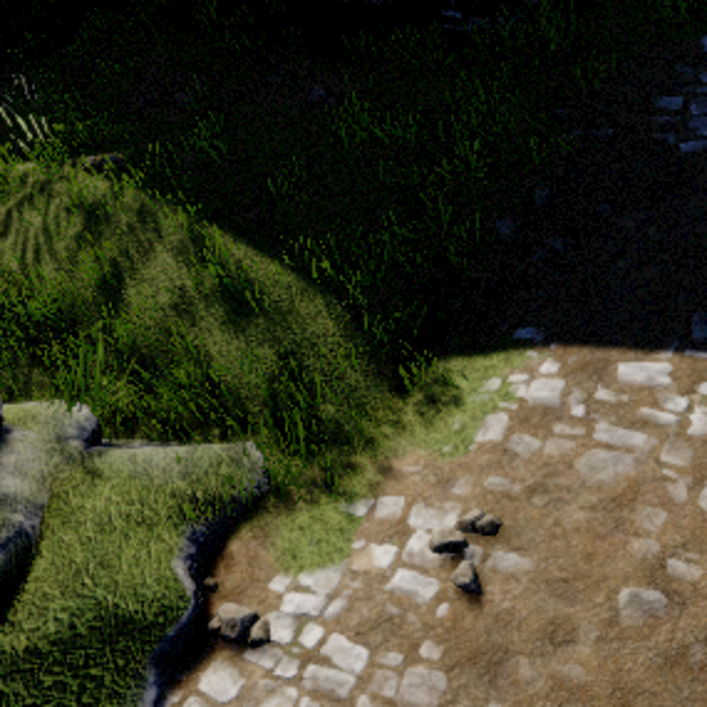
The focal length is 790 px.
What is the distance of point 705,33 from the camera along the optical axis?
921 cm

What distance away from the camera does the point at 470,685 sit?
5.34 metres

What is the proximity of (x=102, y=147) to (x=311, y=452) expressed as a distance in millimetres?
6390

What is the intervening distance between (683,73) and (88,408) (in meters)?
7.48

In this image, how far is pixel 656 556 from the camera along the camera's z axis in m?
5.69

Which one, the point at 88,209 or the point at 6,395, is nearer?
the point at 6,395

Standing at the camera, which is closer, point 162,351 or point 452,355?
point 452,355

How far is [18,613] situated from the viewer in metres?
5.84

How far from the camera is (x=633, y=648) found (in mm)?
5291

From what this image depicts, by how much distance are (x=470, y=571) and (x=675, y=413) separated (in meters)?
2.14

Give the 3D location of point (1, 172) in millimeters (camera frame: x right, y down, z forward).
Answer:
(-5332, -2766, 11377)

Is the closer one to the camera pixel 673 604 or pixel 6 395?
pixel 673 604

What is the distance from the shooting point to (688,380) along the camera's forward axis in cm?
675

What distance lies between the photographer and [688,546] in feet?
18.7

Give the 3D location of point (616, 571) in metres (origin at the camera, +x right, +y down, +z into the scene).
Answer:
(1.74, 1.42, 5.67)

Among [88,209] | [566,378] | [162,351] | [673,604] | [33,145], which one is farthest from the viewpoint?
[33,145]

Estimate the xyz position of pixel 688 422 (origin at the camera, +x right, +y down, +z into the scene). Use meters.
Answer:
(2.56, 0.49, 6.44)

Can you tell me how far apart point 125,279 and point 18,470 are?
123 inches

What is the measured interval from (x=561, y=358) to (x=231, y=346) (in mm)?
3315

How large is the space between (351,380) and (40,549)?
127 inches

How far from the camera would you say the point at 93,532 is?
6.38 meters

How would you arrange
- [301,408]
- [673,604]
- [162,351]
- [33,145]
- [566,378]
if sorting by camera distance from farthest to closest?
1. [33,145]
2. [162,351]
3. [301,408]
4. [566,378]
5. [673,604]

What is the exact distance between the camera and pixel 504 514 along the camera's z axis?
6.24m
